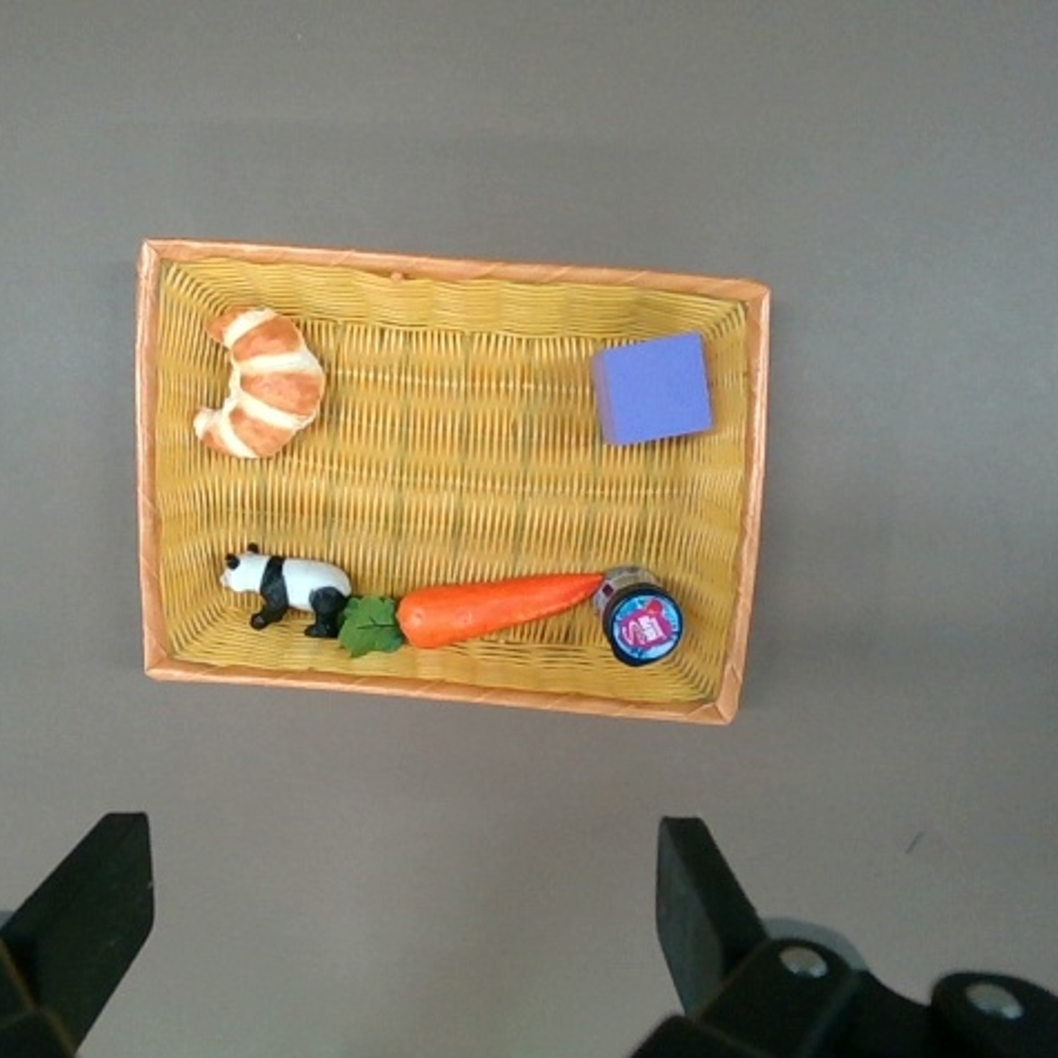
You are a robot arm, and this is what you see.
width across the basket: 28 cm
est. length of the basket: 40 cm
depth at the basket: 61 cm
